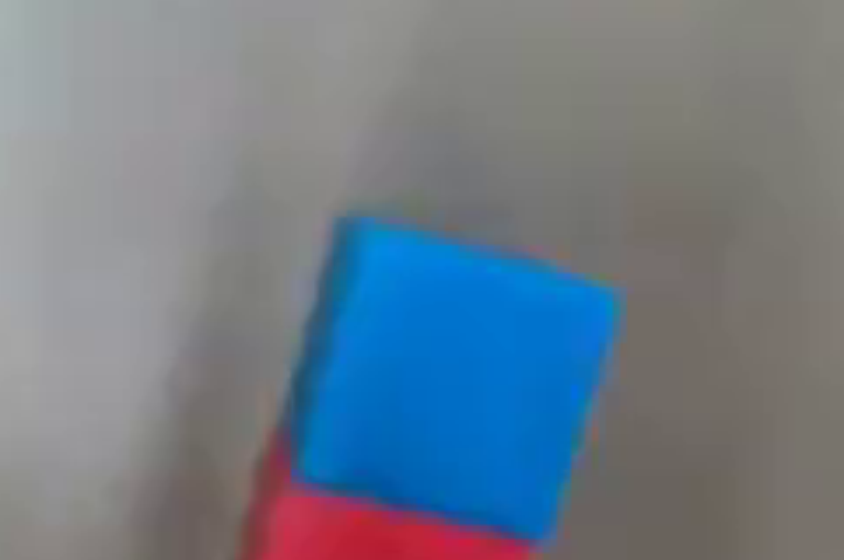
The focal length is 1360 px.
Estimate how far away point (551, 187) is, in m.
0.21
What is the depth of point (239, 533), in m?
0.21
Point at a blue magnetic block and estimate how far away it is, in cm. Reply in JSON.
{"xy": [450, 372], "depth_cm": 17.3}
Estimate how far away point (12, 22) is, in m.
0.20
